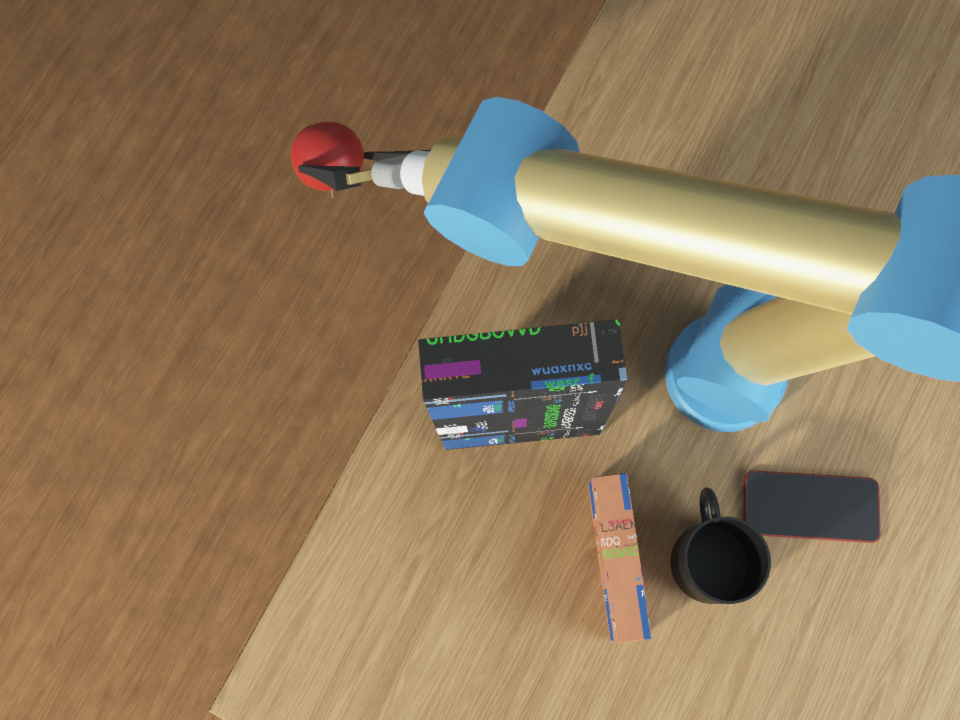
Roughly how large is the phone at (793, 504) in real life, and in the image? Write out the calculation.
Actual span: about 15.4 cm
Endpoints: (744, 502), (879, 510)
Span in the image = sqrt((879 - 744)^2 + (510 - 502)^2) = 135 px
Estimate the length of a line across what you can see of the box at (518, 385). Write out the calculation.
Actual span: about 18.4 cm
Endpoints: (423, 395), (626, 375)
Span in the image = sqrt((626 - 423)^2 + (395 - 375)^2) = 204 px
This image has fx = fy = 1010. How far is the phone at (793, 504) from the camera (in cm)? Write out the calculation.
Depth = focal length * actual span / span in the image = 1010 * 15.4 / 135 = 115.2 cm
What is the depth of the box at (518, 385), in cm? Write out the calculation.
Depth = focal length * actual span / span in the image = 1010 * 18.4 / 204 = 91.1 cm
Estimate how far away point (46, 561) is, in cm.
206.5
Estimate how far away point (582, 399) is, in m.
0.974
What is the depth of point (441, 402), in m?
0.924
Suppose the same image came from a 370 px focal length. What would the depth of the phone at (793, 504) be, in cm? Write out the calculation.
Depth = focal length * actual span / span in the image = 370 * 15.4 / 135 = 42.2 cm
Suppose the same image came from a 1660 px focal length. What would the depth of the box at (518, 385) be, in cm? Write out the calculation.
Depth = focal length * actual span / span in the image = 1660 * 18.4 / 204 = 149.7 cm
